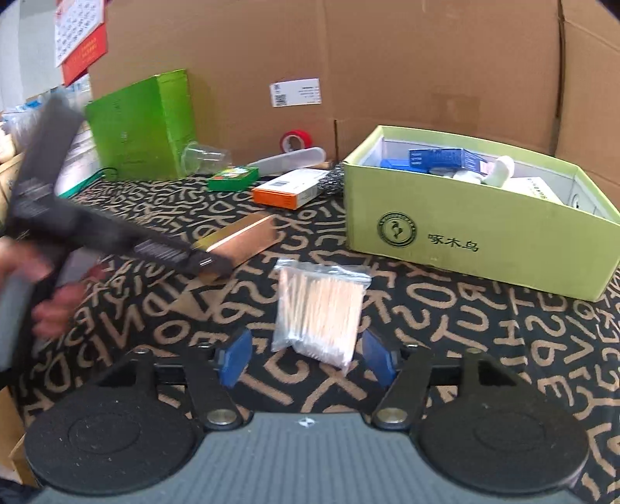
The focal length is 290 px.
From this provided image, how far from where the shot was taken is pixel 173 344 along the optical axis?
0.192 metres

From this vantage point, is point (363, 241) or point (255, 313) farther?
point (363, 241)

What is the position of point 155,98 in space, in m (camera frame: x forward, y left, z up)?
(0.385, 0.264, 0.278)

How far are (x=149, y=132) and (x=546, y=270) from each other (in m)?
0.609

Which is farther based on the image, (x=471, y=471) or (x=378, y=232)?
(x=378, y=232)

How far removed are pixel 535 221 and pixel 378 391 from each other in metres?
0.175

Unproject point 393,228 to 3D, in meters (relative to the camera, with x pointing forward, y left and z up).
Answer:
(0.238, -0.072, 0.028)

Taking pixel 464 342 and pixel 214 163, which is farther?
pixel 214 163

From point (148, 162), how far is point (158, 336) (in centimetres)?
42.6

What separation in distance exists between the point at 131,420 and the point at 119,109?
59.8 cm

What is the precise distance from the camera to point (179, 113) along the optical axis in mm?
433

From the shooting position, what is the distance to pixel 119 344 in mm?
189

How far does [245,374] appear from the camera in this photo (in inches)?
6.81

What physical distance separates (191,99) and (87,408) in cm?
54.7

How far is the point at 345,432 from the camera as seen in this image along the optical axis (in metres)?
0.052

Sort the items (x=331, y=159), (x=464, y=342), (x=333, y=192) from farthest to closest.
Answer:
(x=331, y=159), (x=333, y=192), (x=464, y=342)

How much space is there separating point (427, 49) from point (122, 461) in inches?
17.33

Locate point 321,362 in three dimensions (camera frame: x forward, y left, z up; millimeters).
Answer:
(178, -8, -66)

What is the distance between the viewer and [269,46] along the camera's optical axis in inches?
13.59

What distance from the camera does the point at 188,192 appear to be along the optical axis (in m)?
0.428

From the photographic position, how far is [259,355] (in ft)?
0.607

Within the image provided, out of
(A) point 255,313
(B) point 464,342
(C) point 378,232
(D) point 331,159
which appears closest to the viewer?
(B) point 464,342

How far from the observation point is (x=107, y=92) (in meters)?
0.490
